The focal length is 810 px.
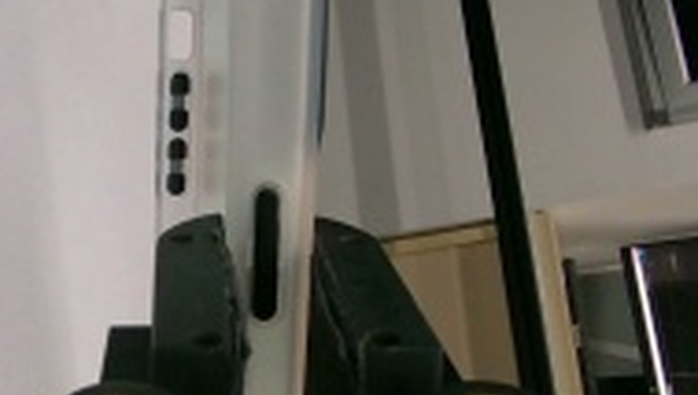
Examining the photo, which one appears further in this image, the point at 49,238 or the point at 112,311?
the point at 112,311

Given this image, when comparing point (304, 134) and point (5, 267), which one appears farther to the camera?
point (5, 267)

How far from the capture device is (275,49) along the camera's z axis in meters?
0.088

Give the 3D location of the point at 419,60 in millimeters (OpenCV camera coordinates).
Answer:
(122, -255, 1573)

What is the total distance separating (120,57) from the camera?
0.294 meters

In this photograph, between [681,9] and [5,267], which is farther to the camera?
[681,9]

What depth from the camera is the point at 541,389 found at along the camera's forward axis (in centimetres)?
110.4

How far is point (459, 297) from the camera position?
147.4cm

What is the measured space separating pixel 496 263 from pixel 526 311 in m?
0.337

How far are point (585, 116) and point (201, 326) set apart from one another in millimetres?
1449

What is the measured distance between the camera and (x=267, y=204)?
0.092m

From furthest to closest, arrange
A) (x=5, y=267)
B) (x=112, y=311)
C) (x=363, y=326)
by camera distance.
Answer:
1. (x=112, y=311)
2. (x=5, y=267)
3. (x=363, y=326)

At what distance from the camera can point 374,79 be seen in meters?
1.586

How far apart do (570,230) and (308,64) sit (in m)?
1.595

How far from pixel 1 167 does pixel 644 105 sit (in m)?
1.368

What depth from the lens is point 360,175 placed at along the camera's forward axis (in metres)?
1.552

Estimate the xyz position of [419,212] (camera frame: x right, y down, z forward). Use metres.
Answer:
(0.119, 0.028, 1.507)

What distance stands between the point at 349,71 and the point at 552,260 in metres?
0.516

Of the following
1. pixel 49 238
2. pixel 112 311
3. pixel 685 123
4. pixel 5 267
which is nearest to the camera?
pixel 5 267

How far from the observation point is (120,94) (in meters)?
0.288

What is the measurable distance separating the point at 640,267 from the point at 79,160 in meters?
1.715

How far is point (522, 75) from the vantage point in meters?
1.495

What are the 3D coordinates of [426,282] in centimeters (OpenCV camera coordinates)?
(13.2, 15.5, 150.0)
